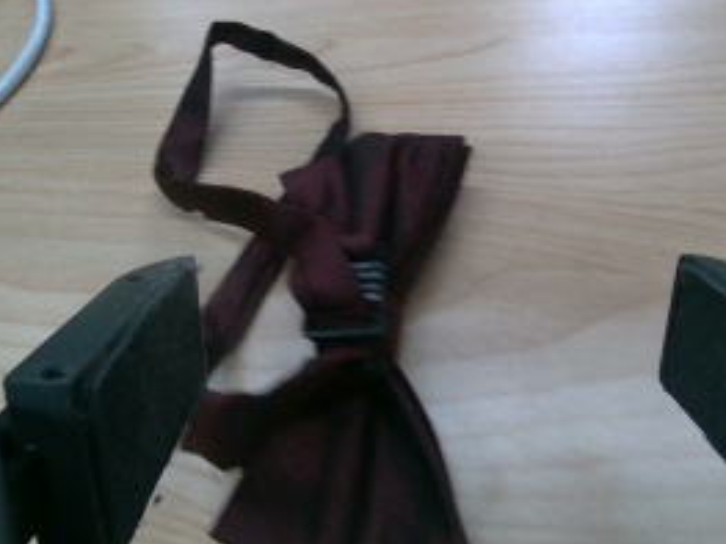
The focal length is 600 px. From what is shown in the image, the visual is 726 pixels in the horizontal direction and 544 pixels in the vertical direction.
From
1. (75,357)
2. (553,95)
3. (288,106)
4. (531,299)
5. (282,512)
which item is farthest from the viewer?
(288,106)

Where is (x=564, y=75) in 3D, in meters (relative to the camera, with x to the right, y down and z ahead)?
(0.068, -0.066, 0.198)

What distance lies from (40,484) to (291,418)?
8.2cm

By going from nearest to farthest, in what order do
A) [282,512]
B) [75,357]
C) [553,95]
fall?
1. [75,357]
2. [282,512]
3. [553,95]

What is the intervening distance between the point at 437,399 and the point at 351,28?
149mm

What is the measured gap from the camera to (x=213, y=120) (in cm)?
22.0

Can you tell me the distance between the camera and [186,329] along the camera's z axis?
0.10 meters

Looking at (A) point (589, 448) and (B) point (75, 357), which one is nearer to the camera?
(B) point (75, 357)

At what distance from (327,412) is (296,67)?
5.20 inches

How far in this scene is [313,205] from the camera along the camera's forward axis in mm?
171

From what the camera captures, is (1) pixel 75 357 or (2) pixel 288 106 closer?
(1) pixel 75 357

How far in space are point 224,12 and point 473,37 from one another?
4.18 inches

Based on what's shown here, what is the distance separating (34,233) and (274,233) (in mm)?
97

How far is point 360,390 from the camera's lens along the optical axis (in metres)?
0.14

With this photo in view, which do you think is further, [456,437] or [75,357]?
[456,437]

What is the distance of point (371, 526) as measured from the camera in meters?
0.14

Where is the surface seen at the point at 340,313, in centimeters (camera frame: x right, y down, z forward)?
(-0.5, 1.0, 14.2)

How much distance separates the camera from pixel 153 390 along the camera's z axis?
0.272 ft

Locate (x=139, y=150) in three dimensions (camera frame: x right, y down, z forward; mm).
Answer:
(-81, -44, 219)

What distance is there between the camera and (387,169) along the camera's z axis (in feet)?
0.55

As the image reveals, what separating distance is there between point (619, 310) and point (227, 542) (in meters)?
0.11

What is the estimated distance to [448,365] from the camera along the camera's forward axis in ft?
0.52

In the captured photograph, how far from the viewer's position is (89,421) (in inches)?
2.67
